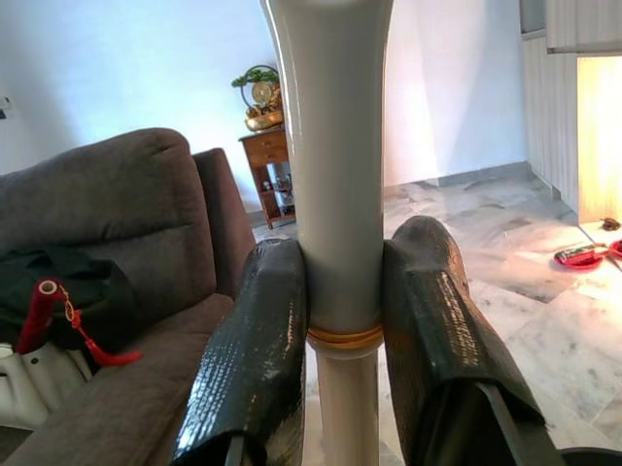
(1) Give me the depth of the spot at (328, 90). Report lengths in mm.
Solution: 72 mm
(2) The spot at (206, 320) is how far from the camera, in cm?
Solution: 92.1 cm
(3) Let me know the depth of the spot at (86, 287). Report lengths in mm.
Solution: 814 mm
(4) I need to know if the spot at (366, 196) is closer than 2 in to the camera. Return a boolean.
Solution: False
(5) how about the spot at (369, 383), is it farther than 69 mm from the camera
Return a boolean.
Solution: True
